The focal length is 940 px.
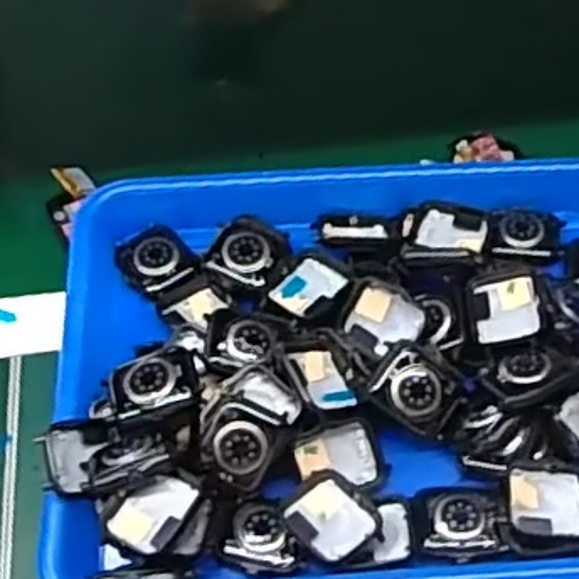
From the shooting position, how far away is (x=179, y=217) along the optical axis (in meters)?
0.529

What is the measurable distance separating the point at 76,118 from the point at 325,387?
1003 millimetres

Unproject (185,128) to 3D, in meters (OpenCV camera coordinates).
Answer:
(-0.148, -0.229, 1.437)

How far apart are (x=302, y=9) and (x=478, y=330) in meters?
1.028

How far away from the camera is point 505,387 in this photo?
0.435 m

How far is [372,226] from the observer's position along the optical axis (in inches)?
20.94

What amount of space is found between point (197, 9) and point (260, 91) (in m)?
0.143

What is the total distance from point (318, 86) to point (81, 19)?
1.142 feet

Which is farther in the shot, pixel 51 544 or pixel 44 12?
pixel 44 12

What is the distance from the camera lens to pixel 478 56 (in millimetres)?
1497

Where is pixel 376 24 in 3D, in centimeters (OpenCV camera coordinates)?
(12.9, -37.8, 142.1)

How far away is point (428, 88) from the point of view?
4.898ft

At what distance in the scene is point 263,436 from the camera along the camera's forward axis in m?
0.427

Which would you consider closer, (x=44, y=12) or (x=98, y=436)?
(x=98, y=436)

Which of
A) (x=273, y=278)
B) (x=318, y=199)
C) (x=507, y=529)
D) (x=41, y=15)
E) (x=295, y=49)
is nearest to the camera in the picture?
(x=507, y=529)

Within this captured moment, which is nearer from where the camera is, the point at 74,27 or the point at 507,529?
the point at 507,529

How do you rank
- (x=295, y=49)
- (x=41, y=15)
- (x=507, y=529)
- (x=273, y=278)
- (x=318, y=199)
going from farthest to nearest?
1. (x=295, y=49)
2. (x=41, y=15)
3. (x=318, y=199)
4. (x=273, y=278)
5. (x=507, y=529)

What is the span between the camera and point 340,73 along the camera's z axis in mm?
1456

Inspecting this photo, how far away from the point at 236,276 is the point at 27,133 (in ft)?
3.037

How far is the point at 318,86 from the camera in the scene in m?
1.461

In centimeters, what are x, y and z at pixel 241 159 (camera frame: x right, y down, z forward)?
(-6.9, -19.2, 147.1)

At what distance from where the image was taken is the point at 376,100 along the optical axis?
4.860 ft

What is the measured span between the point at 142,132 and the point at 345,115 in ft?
1.013
